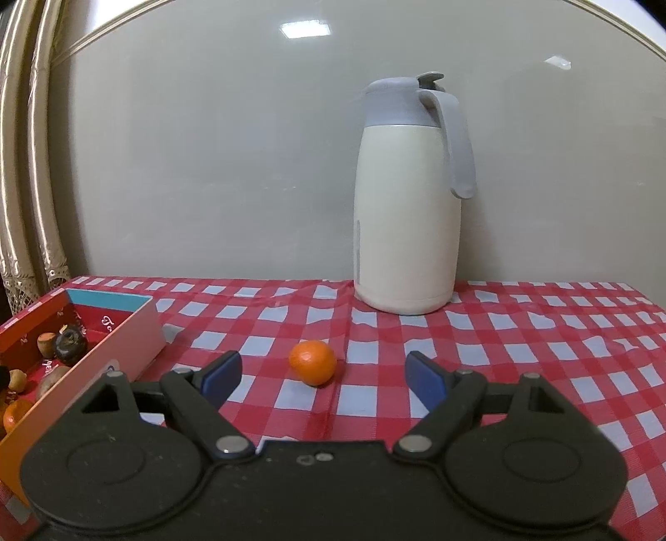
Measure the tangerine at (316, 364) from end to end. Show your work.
Physical span ≈ 4.0 cm
Edge pixels: (296, 344), (331, 379)
Span in the image = √((331 − 296)² + (379 − 344)²) = 49 px
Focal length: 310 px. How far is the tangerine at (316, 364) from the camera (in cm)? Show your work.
Distance = focal length × physical span ÷ span in the image = 310 × 4.0 ÷ 49 = 25.3 cm
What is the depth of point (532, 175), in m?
0.380
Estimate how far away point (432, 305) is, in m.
0.345
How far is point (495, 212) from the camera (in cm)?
41.3
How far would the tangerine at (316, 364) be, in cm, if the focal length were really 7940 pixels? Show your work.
Distance = focal length × physical span ÷ span in the image = 7940 × 4.0 ÷ 49 = 648.2 cm
